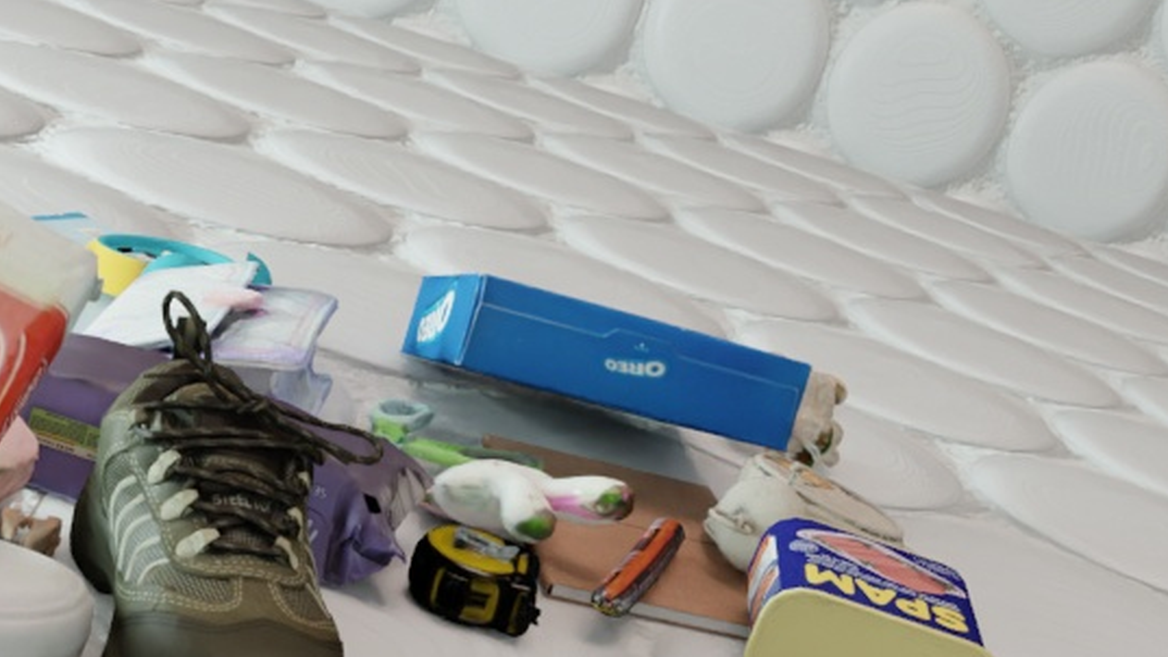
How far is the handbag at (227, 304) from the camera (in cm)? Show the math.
Edge pixels: (90, 312), (328, 392)
Actual span ~ 13.2 cm
Apparent span = sqrt((328 - 90)**2 + (392 - 312)**2) = 251 px
Focal length ~ 2000 px
Depth = focal length * actual span / apparent span = 2000 * 13.2 / 251 = 105.2 cm
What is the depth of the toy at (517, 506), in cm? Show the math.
Edge pixels: (429, 486), (623, 517)
Actual span ~ 9.7 cm
Apparent span = sqrt((623 - 429)**2 + (517 - 486)**2) = 196 px
Depth = focal length * actual span / apparent span = 2000 * 9.7 / 196 = 99.0 cm
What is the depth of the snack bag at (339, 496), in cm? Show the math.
Edge pixels: (27, 401), (403, 519)
Actual span ~ 18.3 cm
Apparent span = sqrt((403 - 27)**2 + (519 - 401)**2) = 394 px
Depth = focal length * actual span / apparent span = 2000 * 18.3 / 394 = 92.9 cm
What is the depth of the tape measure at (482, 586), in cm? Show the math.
Edge pixels: (409, 560), (539, 599)
Actual span ~ 6.2 cm
Apparent span = sqrt((539 - 409)**2 + (599 - 560)**2) = 136 px
Depth = focal length * actual span / apparent span = 2000 * 6.2 / 136 = 91.2 cm
